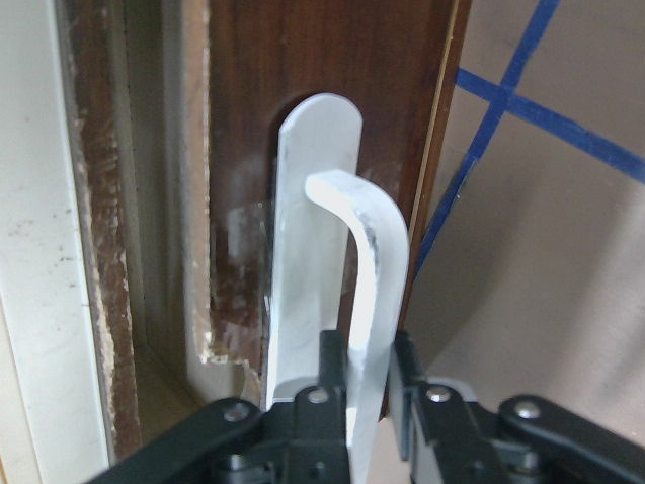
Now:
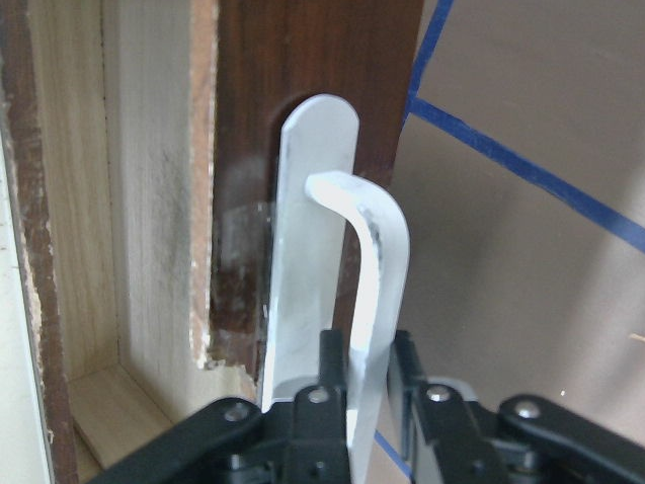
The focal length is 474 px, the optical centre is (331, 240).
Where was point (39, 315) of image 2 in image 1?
[112, 357]
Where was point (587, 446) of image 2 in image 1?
on the gripper
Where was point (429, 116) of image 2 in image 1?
[530, 117]
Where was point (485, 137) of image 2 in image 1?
[602, 142]
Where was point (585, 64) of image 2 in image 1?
out of view
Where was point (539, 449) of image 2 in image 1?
on the gripper
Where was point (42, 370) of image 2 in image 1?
[113, 414]
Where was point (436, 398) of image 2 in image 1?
on the gripper
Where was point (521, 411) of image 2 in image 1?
on the gripper
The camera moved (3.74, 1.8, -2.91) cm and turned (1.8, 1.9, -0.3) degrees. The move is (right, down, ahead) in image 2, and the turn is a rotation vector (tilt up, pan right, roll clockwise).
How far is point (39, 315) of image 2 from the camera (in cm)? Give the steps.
Match in image 1: (112, 357)
Lens distortion: small
Corrected for the turn = (112, 357) rotated by (-1.8, -1.9, 0.3) degrees = (90, 374)
Shift in y = 374 - 315 = 59 px
Pixels from centre = 374 - 240 = 134 px
Depth = (focal length * move down - pixels from centre * move ahead) / shift = (474 * 1.8 - 134 * (-2.91)) / 59 = (853.2 - (-389.94)) / 59 = 1243.14 / 59 = 21.1 cm
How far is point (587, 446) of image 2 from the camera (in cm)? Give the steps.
Match in image 1: it moves with the camera, so can't triangulate
Depth by eye ≈ 9.1 cm
